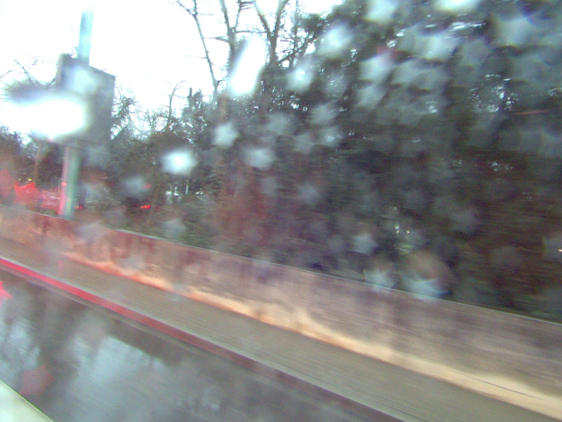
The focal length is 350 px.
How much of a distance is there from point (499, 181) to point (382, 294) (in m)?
2.44

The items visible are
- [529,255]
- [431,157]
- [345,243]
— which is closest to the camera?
[529,255]

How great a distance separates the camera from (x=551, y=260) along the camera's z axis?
4694mm

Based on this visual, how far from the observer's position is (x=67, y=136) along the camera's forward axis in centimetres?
771

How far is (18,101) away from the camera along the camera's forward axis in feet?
43.7

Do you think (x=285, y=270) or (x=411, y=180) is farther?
(x=285, y=270)

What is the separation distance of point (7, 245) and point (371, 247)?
853 centimetres

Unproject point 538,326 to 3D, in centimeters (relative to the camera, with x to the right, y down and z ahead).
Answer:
(331, 143, 458)

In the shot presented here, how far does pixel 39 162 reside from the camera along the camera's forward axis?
13.1 metres

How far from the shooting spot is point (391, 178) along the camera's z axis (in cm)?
591

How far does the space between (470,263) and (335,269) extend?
205cm

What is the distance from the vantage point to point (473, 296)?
17.4 feet

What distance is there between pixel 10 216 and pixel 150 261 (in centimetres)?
525

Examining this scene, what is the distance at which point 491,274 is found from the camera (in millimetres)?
5054

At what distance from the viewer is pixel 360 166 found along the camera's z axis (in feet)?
24.2

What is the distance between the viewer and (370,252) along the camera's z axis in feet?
20.2

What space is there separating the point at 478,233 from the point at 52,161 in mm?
15452

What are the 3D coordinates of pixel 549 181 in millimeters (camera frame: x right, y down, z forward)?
(3486, -360, 4685)

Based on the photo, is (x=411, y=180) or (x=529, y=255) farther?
(x=411, y=180)

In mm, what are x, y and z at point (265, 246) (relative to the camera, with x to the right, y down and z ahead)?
(-300, 657, 6598)

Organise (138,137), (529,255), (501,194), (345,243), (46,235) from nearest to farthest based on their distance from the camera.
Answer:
(529,255) < (501,194) < (345,243) < (46,235) < (138,137)

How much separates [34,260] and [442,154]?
793 cm

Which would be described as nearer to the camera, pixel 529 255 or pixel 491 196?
pixel 529 255
